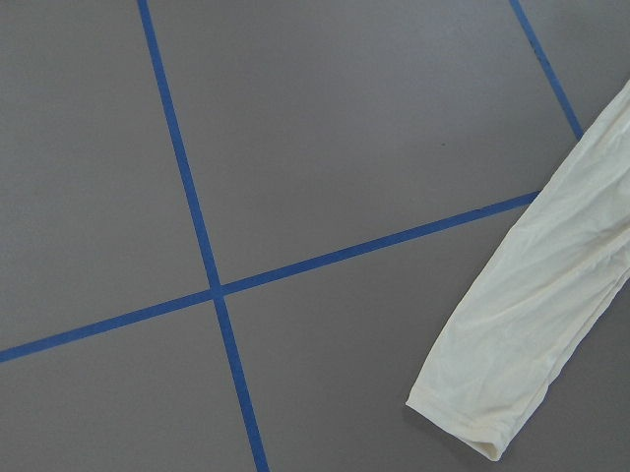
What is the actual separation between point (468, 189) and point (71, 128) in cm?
40.1

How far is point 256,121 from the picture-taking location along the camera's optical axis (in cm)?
46.6

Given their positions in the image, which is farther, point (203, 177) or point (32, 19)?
point (32, 19)

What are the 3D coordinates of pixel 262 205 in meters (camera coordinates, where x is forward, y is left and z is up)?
(0.445, 0.052, 0.033)

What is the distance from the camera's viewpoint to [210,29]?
19.33 inches

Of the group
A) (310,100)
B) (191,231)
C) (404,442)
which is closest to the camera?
(404,442)

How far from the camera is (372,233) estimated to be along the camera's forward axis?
44.2 centimetres

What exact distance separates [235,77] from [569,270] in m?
0.385

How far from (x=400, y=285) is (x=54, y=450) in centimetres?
33.2

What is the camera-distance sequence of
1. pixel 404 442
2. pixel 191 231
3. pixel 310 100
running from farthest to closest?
1. pixel 310 100
2. pixel 191 231
3. pixel 404 442

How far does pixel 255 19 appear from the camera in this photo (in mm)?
496

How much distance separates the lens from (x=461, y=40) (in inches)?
19.69

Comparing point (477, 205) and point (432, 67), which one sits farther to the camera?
point (432, 67)

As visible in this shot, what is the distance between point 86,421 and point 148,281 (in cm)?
12.8

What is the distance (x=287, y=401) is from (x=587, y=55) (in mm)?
484

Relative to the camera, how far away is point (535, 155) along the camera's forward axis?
1.542 feet

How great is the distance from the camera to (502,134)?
47.4cm

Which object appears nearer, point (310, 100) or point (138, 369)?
point (138, 369)

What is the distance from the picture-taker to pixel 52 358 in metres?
0.402

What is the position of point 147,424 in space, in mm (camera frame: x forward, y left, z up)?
(392, 144, -159)

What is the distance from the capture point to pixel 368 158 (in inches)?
18.15

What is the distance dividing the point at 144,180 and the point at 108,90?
107 mm

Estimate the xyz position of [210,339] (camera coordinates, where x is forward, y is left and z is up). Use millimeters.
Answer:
(411, 95, -91)
